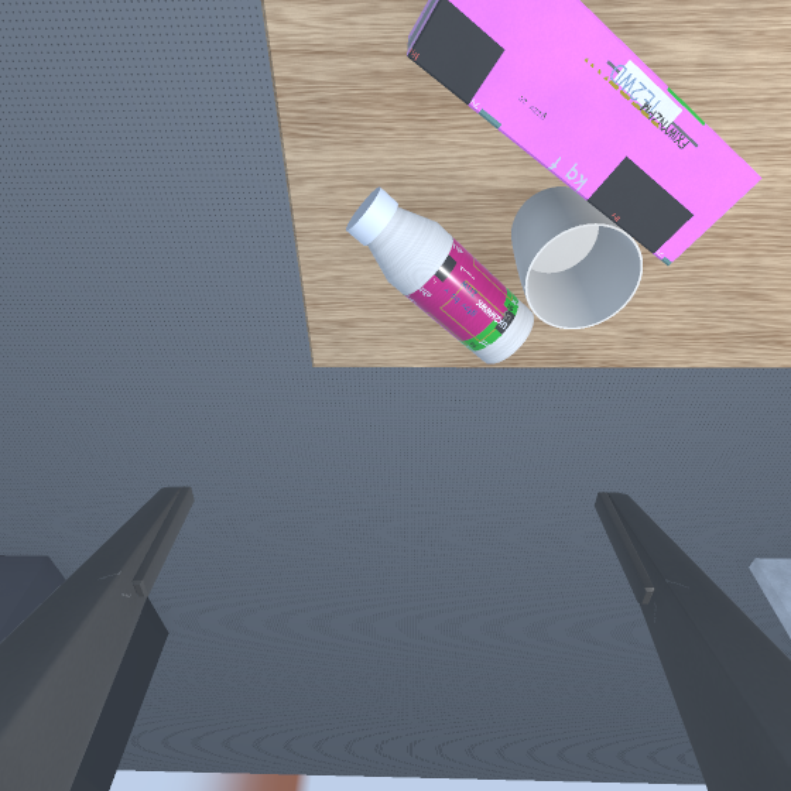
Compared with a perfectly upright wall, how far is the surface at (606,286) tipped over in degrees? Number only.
2

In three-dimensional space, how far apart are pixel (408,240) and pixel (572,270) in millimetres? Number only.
108

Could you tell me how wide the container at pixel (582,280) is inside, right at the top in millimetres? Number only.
55

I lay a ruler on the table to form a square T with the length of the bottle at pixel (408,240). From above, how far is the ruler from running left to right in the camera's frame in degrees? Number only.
50

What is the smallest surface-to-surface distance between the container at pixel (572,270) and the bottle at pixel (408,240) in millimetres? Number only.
13

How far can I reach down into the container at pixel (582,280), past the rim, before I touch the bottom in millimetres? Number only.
62

